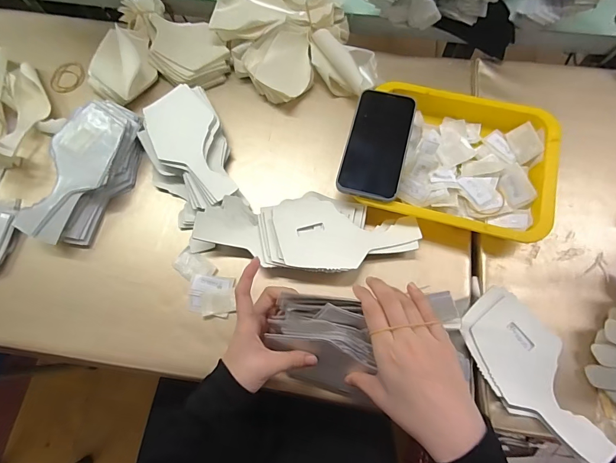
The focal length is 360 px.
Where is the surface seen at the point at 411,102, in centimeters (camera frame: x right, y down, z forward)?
(14.3, -17.7, 49.6)

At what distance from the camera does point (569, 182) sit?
50.8cm

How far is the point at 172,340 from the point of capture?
44.6 centimetres

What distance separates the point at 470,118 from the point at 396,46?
739 millimetres

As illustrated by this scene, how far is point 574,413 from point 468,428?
0.692 feet

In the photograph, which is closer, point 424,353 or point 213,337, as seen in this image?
point 424,353

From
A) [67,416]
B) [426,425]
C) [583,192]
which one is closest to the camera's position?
[426,425]

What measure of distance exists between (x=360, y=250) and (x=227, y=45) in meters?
0.377

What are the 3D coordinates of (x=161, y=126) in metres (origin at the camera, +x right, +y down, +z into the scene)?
(-0.199, -0.142, 0.492)

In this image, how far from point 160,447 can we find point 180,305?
0.517ft

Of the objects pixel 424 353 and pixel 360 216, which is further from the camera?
pixel 360 216

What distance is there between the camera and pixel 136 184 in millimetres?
518

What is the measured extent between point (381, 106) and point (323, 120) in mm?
92

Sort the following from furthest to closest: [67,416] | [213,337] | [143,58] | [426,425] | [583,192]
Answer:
[67,416], [143,58], [583,192], [213,337], [426,425]

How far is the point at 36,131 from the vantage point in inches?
20.77

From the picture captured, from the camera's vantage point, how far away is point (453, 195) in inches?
18.95

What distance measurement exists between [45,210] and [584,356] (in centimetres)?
68.4

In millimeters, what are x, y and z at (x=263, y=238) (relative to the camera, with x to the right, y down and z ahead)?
(-56, 9, 463)

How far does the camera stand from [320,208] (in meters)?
0.479

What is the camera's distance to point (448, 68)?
0.571m

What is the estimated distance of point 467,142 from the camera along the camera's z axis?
20.08 inches

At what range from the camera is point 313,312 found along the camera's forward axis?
37.4 cm

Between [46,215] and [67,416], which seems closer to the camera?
[46,215]
